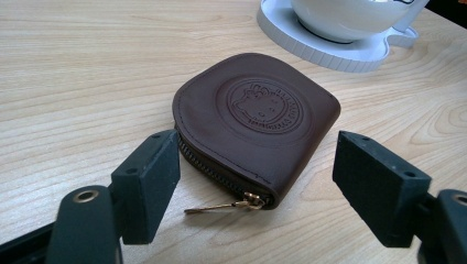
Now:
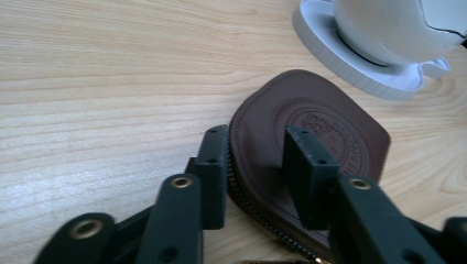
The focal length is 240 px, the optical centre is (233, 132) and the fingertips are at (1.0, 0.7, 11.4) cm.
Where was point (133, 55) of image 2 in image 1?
[110, 69]
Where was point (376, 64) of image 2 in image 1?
[340, 43]
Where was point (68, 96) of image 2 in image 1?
[57, 108]
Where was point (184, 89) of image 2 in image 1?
[156, 89]
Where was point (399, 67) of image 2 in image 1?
[362, 42]
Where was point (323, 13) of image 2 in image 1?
[284, 7]
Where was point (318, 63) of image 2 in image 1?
[283, 51]
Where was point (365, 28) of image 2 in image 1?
[318, 12]
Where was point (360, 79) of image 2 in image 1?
[323, 58]
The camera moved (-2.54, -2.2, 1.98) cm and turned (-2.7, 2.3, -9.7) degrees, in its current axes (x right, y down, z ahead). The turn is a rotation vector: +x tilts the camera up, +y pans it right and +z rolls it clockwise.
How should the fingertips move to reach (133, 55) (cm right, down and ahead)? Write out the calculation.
Same point in image 1: (110, 69)
Lens distortion: small
Without the rotation = (110, 69) rotated by (2.7, -2.3, 9.7) degrees = (109, 34)
Disparity in x = 109 − 133 = -24 px
Pixels from centre = 109 − 233 = -124 px
Depth = (focal length × move right − pixels from centre × move ahead) / disparity = (240 × (-2.54) − (-124) × 1.98) / (-24) = (-609.6 − (-245.52)) / (-24) = -364.08 / (-24) = 15.2 cm
Right of the camera = (x − centre x) × depth / focal length = (133 − 233) × 15.2 / 240 = -6.3 cm
Down from the camera = (y − centre y) × depth / focal length = (55 − 132) × 15.2 / 240 = -4.9 cm
From the fingertips = (right, down, depth) − fingertips = (-6.3, -4.9, 15.2) − (1.0, 0.7, 11.4) = (-7.3, -5.6, 3.8) cm
Between the fingers? no
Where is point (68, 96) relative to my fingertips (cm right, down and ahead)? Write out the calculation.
Same point in image 1: (57, 108)
Lens distortion: small
Without the rotation = (57, 108) rotated by (2.7, -2.3, 9.7) degrees = (48, 64)
Disparity in y = 64 − 96 = -32 px
Pixels from centre = 64 − 132 = -68 px
Depth = (focal length × move down − pixels from centre × move ahead) / disparity = (240 × (-2.2) − (-68) × 1.98) / (-32) = (-528 − (-134.64)) / (-32) = -393.36 / (-32) = 12.3 cm
Right of the camera = (x − centre x) × depth / focal length = (68 − 233) × 12.3 / 240 = -8.5 cm
Down from the camera = (y − centre y) × depth / focal length = (96 − 132) × 12.3 / 240 = -1.8 cm
From the fingertips = (right, down, depth) − fingertips = (-8.5, -1.8, 12.3) − (1.0, 0.7, 11.4) = (-9.5, -2.5, 0.9) cm
Between the fingers? no
